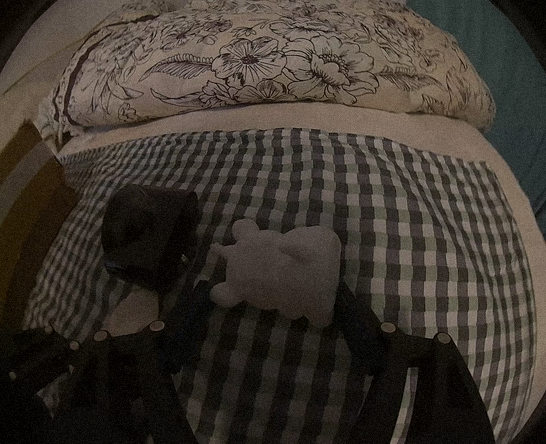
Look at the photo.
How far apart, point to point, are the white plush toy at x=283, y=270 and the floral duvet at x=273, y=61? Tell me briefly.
Best guess: 0.267m.
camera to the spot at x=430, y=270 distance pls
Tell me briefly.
0.107m or so.
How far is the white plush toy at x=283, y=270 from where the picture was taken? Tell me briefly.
0.097m or so.
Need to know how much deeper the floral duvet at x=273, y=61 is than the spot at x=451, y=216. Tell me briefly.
Close to 0.085m.
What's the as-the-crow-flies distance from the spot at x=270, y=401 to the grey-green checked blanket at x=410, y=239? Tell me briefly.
0.131m
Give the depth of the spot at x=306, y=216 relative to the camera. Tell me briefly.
The camera is 0.143m from the spot at x=306, y=216.
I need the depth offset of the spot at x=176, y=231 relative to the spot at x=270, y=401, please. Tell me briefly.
Close to 0.035m.
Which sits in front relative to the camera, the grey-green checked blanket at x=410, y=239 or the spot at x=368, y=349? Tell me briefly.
The spot at x=368, y=349 sits closer.
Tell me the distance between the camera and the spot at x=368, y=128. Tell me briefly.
Close to 0.212m.
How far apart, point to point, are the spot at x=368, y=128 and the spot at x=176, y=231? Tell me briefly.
The distance is about 0.230m.
